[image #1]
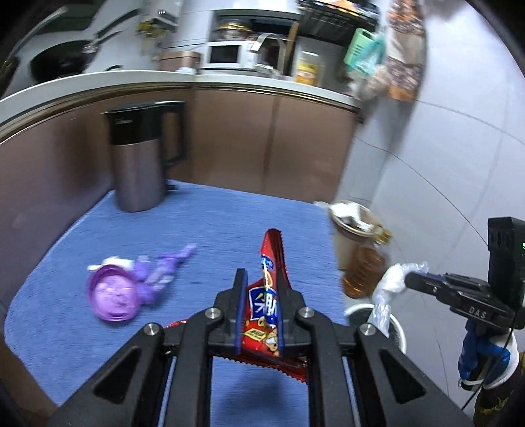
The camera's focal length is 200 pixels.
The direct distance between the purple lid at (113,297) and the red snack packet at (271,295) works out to 0.258 meters.
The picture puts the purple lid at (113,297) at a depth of 0.221 meters.
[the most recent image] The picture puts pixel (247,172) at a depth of 1.163 meters.
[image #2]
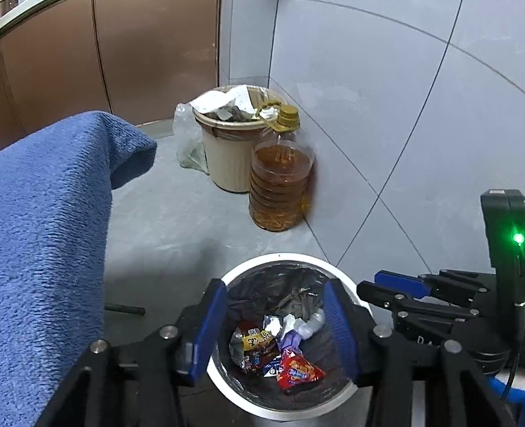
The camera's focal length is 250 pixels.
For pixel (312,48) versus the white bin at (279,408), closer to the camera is the white bin at (279,408).
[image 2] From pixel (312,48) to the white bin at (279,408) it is 0.693 meters.
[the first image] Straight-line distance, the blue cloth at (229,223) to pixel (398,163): 0.816 meters.
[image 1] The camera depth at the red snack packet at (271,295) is 0.102 meters.
